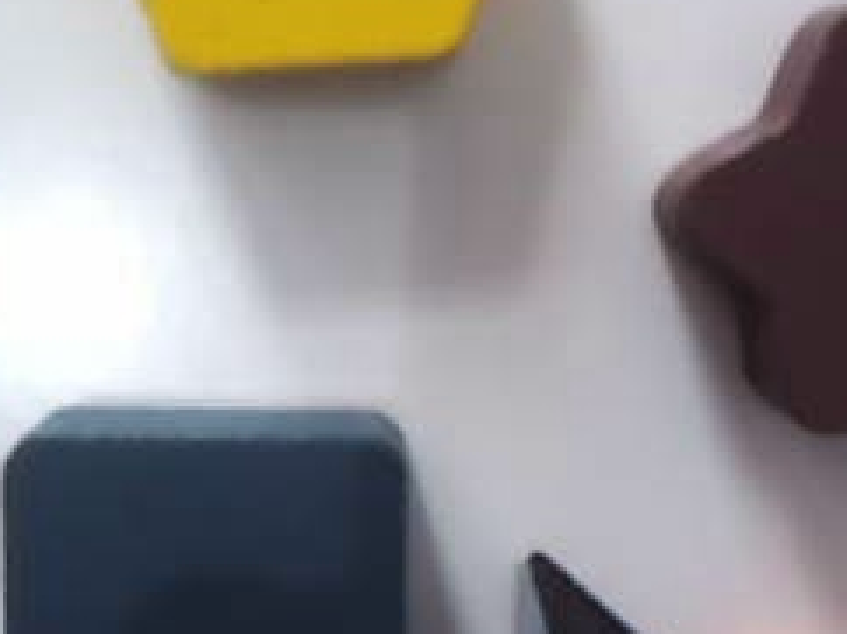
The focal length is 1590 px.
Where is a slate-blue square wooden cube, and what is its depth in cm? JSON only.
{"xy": [204, 558], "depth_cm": 12.7}
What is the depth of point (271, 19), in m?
0.122
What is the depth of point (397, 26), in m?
0.121
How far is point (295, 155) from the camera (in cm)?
13.7
